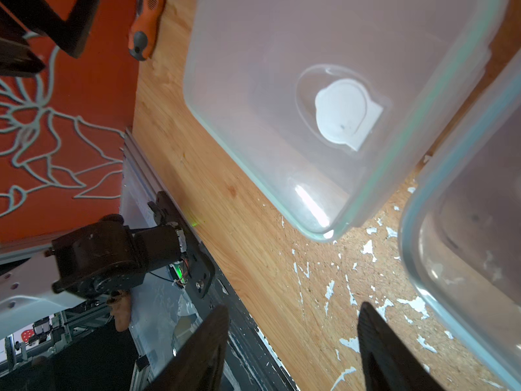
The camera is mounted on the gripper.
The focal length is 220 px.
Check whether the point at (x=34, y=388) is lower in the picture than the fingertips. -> Yes.
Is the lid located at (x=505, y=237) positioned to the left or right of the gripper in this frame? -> Looks like right.
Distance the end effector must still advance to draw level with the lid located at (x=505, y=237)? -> Roughly 45 millimeters ahead of the tips.
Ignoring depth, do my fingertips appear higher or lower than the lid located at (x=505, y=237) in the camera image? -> In the camera image, the fingertips appear lower than the lid located at (x=505, y=237).
